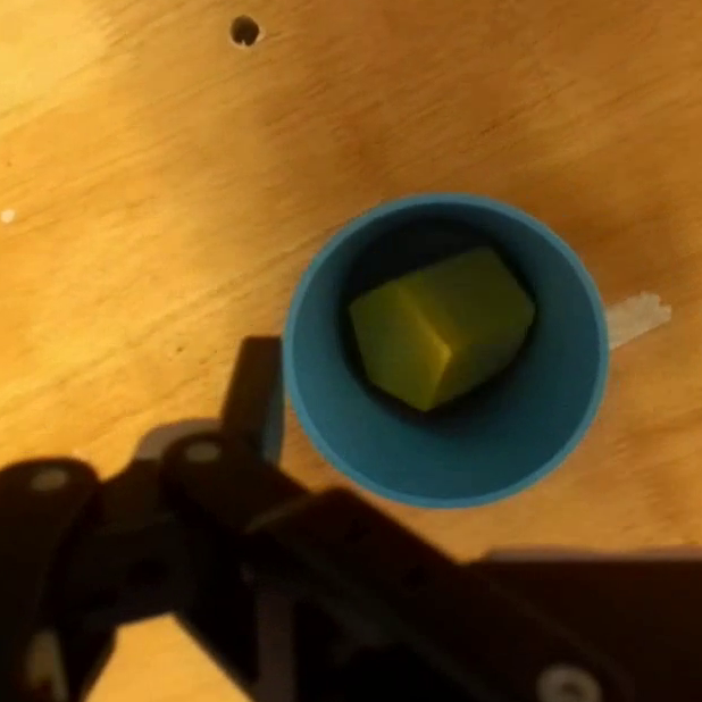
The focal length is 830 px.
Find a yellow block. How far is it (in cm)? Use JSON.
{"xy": [436, 332], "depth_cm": 23.8}
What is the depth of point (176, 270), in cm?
29.4
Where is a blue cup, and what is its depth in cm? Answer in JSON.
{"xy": [457, 468], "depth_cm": 20.2}
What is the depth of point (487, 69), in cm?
27.8
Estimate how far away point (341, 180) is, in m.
0.29
